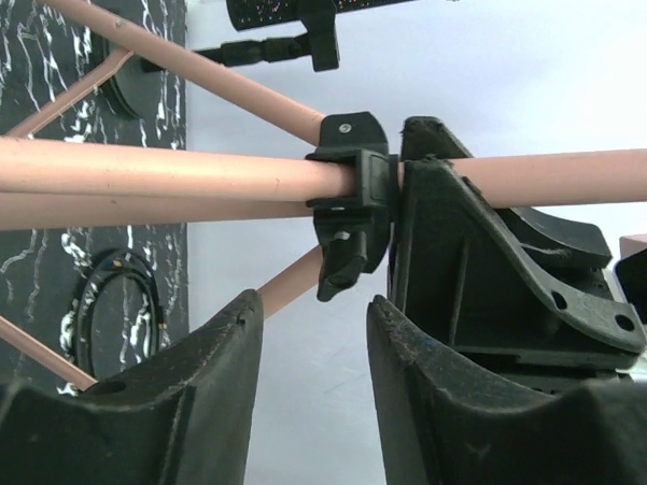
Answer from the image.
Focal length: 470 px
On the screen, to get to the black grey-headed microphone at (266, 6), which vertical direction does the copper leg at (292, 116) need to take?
Up.

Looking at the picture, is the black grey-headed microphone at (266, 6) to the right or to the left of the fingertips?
Left.

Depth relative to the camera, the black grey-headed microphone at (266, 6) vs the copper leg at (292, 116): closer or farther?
Farther.

